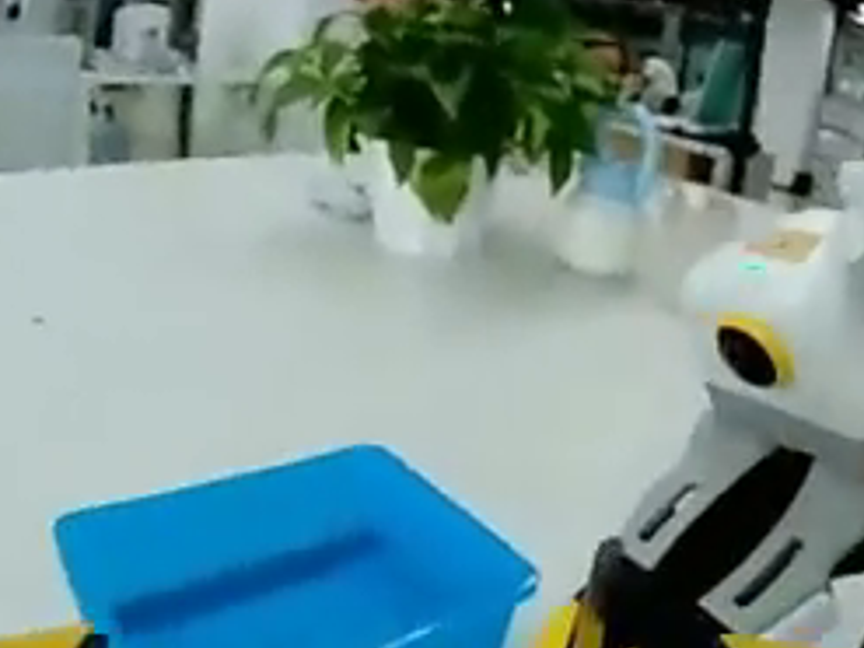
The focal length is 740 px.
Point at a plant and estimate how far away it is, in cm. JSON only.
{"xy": [463, 75], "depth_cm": 73.1}
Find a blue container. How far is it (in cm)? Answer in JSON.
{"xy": [299, 600], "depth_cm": 31.7}
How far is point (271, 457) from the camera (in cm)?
43.2
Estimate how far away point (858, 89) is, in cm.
483.2
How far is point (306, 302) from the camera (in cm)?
67.6
